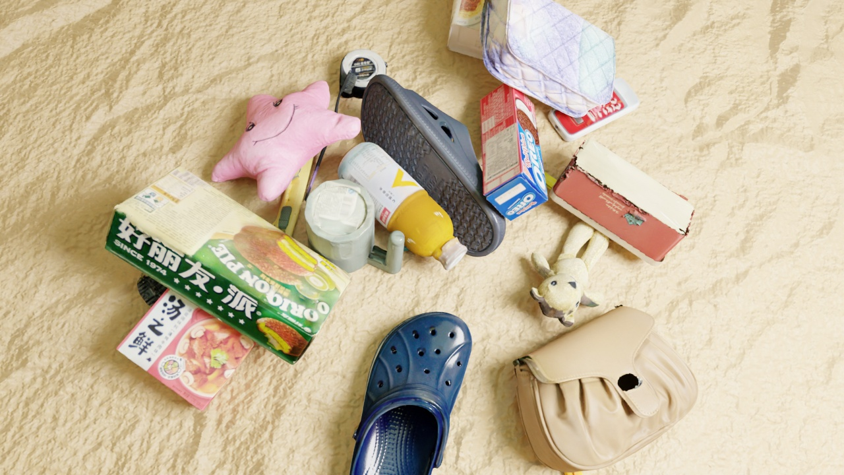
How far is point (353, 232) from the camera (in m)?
0.676
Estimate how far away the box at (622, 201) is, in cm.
77.2
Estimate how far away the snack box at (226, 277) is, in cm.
66.6
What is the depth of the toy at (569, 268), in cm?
75.1
